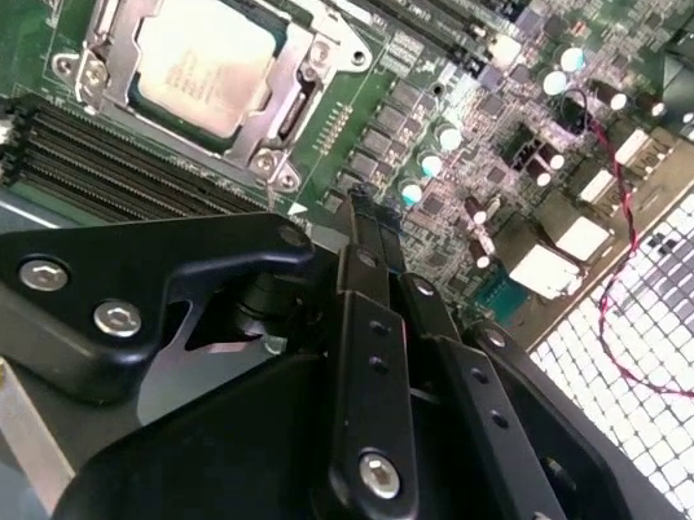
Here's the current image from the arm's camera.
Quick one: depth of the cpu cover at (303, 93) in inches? 7.5 inches
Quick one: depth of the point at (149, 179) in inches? 8.1 inches
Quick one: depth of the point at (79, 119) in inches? 7.6 inches
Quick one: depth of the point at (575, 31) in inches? 7.2 inches
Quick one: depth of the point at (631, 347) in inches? 6.8 inches
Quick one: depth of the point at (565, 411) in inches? 4.0 inches
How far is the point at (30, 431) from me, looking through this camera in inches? 2.6 inches
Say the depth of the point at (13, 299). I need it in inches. 2.5 inches
